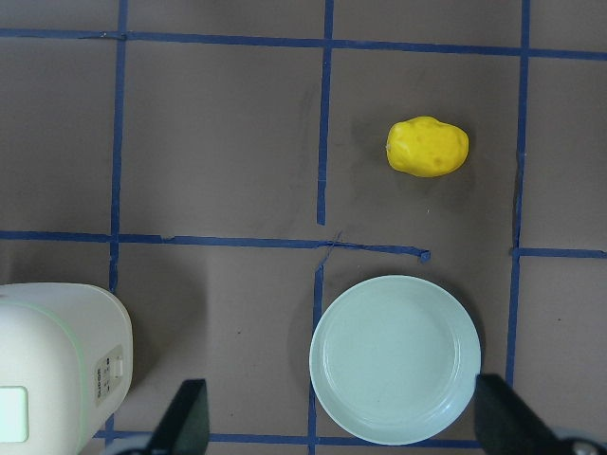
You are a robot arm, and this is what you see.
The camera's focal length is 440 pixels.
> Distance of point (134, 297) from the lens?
About 0.525 m
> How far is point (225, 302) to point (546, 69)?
About 0.477 m
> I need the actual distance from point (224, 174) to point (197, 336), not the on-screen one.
About 0.196 m
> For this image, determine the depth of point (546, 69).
About 0.524 m
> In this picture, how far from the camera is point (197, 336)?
About 0.528 m
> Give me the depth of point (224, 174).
About 0.522 m
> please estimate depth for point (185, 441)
About 0.120 m
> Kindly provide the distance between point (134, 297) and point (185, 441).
About 0.443 m
